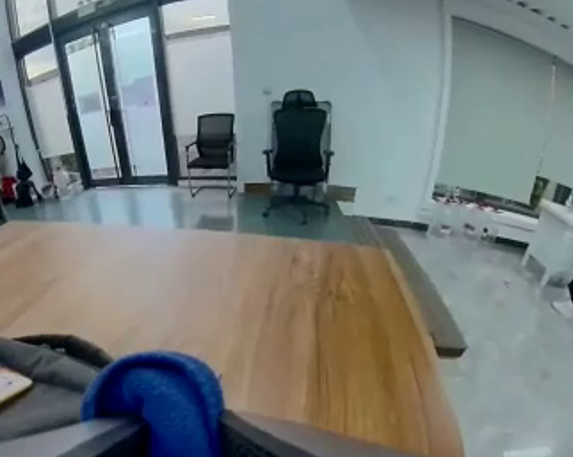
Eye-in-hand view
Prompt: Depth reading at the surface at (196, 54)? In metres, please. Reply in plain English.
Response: About 3.13 m.

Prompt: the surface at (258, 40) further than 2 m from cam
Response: yes

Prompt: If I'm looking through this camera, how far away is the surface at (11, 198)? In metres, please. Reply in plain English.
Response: 3.04 m, roughly.

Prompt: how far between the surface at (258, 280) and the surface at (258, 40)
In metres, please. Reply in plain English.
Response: I get 3.30 m.

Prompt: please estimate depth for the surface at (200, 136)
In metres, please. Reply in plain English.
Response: The camera is 3.34 m from the surface at (200, 136).

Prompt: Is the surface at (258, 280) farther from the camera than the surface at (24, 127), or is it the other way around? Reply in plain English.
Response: That would be the surface at (24, 127).

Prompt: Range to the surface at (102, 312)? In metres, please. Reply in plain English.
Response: That's 0.27 m.

